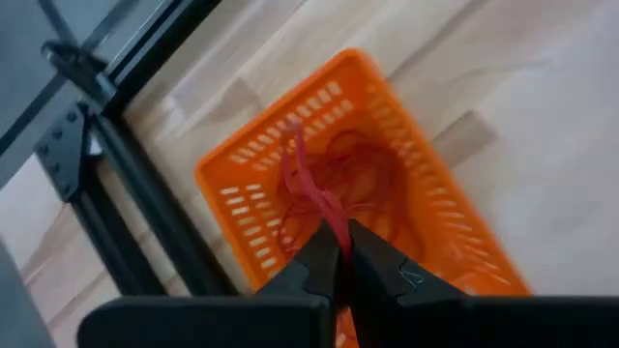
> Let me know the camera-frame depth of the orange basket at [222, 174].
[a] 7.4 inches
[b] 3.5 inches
[a]
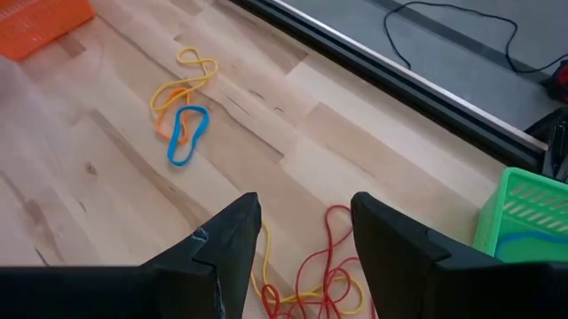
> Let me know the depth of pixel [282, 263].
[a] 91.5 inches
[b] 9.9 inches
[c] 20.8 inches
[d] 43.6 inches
[b]
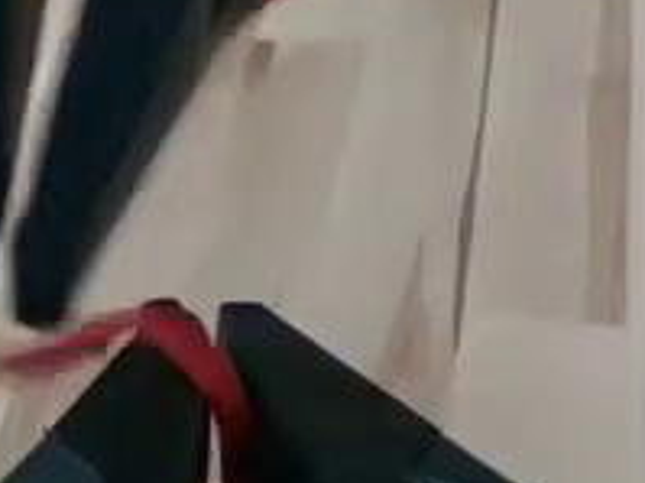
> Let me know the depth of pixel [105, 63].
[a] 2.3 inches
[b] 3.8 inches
[b]
